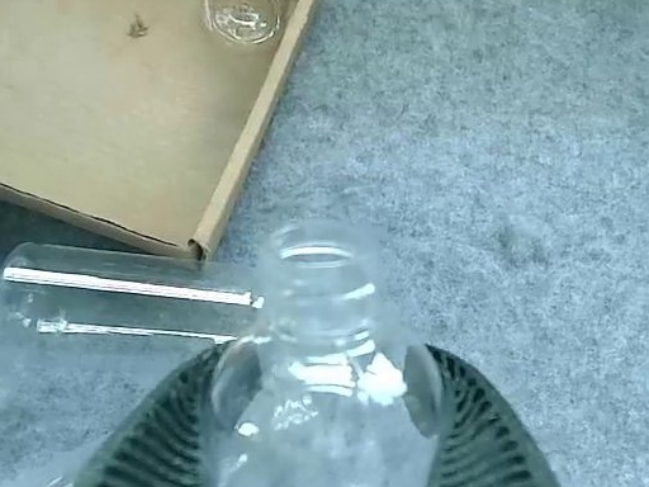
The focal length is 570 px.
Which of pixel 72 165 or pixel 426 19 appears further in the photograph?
pixel 426 19

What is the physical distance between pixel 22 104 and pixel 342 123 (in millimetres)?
132

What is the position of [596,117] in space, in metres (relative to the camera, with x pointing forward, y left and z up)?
(0.282, -0.136, 0.063)

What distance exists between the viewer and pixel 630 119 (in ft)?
0.933

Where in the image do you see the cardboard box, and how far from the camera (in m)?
(84, 107), 0.243 m

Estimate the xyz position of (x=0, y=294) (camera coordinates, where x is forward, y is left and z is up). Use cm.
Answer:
(22.1, 12.1, -1.9)

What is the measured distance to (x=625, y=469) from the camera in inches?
9.30

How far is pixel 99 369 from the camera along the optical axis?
21.8cm

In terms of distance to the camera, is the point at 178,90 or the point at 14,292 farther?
the point at 178,90

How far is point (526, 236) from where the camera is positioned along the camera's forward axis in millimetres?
258

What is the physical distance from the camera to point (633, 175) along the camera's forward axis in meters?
0.276

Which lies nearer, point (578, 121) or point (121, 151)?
point (121, 151)

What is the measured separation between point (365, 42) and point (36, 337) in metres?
0.190

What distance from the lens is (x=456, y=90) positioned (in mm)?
274

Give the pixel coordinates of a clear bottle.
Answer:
(312, 325)

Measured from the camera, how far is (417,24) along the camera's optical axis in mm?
281

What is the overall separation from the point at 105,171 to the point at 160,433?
6.59 inches

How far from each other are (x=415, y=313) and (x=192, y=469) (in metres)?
0.162

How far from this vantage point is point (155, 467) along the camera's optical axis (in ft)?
0.286
